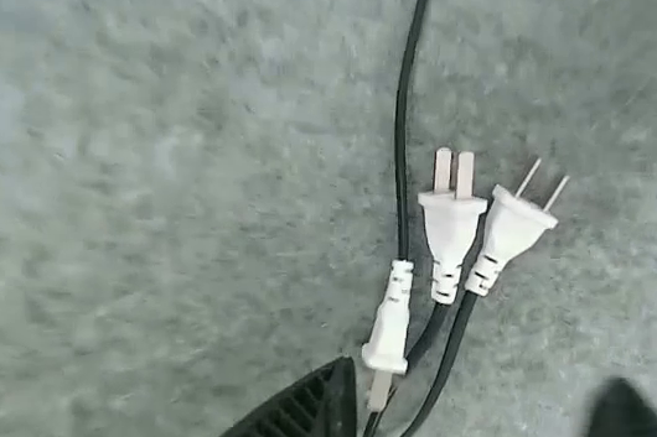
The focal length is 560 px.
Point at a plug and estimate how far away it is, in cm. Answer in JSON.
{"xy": [454, 211], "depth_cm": 18.7}
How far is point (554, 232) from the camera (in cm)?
20.9
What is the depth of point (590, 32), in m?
0.190
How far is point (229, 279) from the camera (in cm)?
19.0
